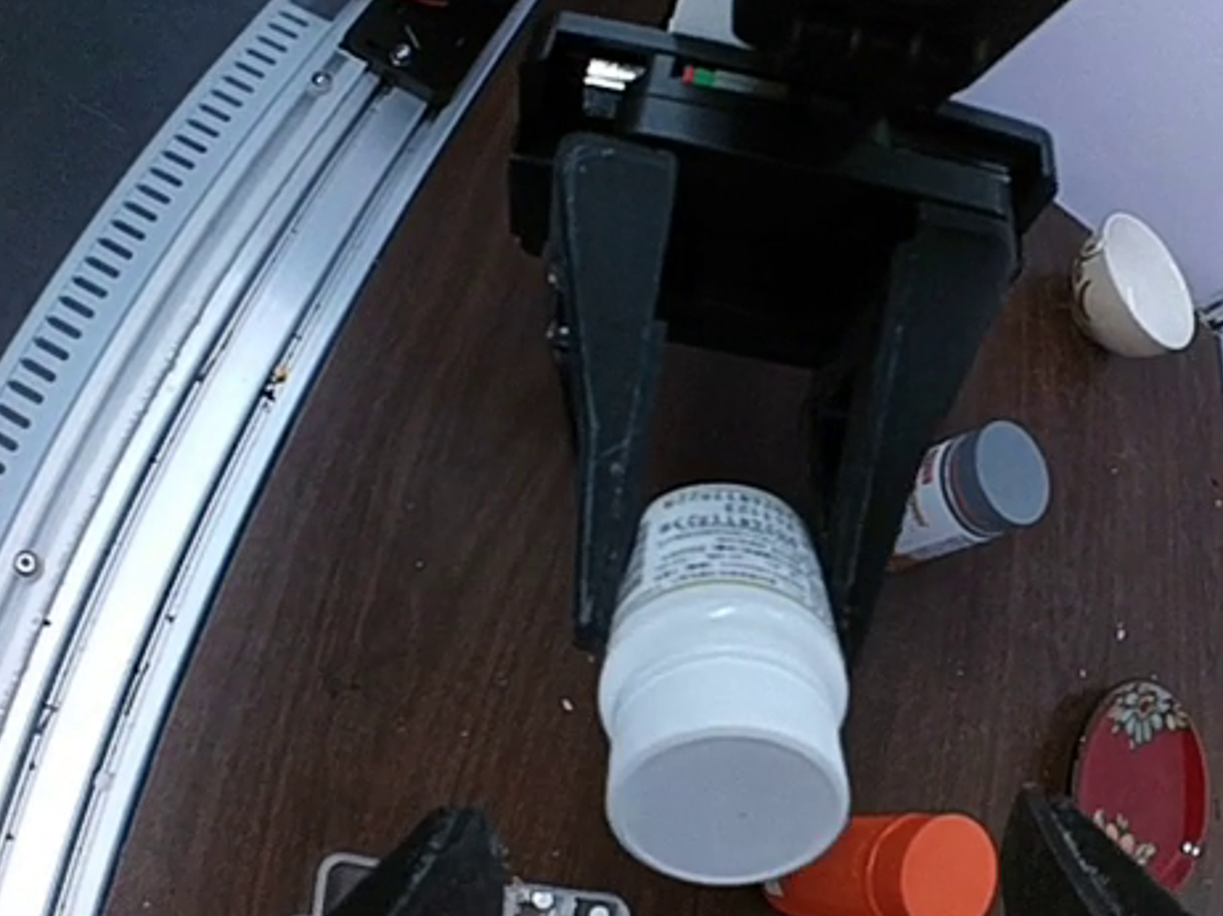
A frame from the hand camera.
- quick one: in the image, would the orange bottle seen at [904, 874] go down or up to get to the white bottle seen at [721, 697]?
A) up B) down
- A
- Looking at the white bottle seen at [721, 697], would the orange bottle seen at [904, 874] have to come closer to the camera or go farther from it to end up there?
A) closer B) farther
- A
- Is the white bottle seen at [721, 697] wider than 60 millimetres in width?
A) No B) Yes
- A
